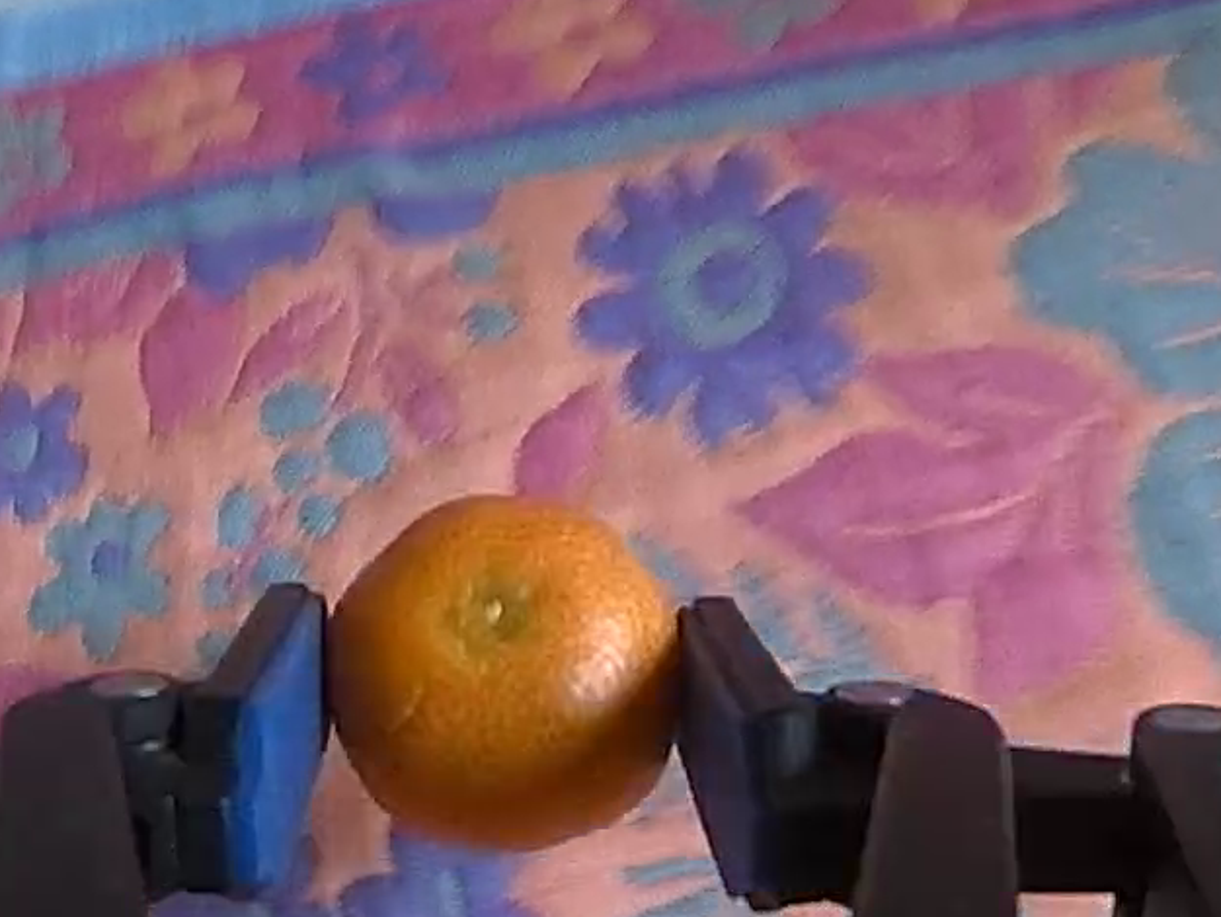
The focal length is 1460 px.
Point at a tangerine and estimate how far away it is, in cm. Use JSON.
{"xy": [504, 685], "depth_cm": 12.0}
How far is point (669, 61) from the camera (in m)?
0.273
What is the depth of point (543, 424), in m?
0.231
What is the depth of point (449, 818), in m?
0.122
